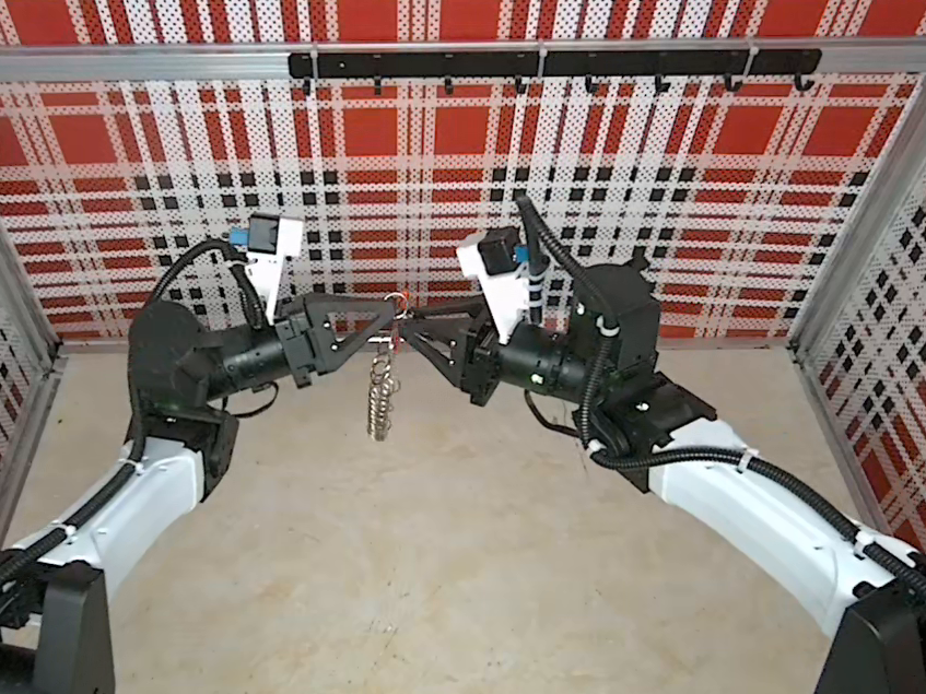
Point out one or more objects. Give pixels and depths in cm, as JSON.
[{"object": "black hook rail", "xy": [450, 65], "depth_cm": 91.0}]
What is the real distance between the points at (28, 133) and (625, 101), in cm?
75.0
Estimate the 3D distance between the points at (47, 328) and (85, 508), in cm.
81.4
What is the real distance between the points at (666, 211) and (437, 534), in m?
0.557
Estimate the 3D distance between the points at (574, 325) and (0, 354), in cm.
89.9
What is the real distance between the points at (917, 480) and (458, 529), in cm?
59.0
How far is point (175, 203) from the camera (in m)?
1.103
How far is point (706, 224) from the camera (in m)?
1.143
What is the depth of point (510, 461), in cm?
110.4
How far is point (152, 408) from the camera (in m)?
0.707
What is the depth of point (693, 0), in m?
0.890
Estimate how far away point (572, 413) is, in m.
0.649
